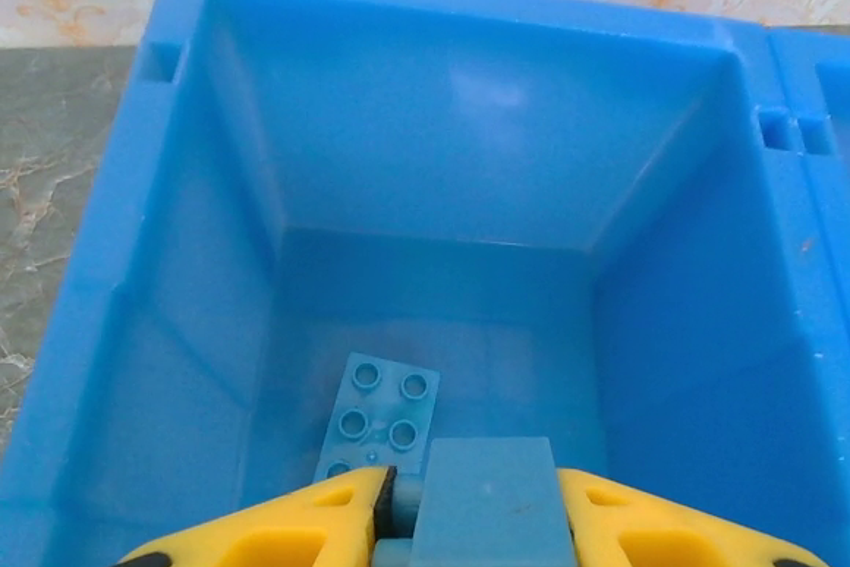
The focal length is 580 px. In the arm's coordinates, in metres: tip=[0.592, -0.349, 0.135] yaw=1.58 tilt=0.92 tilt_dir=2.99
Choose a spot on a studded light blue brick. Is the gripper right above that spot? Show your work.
Studded light blue brick: pixel (485, 553)
Spot straight below the gripper: (469, 495)
Error right in the image: about -0.002 m
Error up in the image: about -0.009 m
Image right, in the arm's axes = (cos(yaw), sin(yaw)) = (cos(1.58), sin(1.58)) = (-0.009, 1.000)
Image up, in the arm's axes = (-sin(yaw), cos(yaw)) = (-1.000, -0.009)
Move = error right * image right + error up * image up = -0.002 * (-0.009, 1.000) + (-0.009) * (-1.000, -0.009) = (0.009, -0.002) m
Goal = tip + move = (0.592, -0.349) + (0.009, -0.002) = (0.601, -0.351) m
Length of the move = sqrt(0.009^2 + (-0.002)^2) = 0.009 m
Lined up (within 0.02 m)? 0.009 < 0.02, so yes
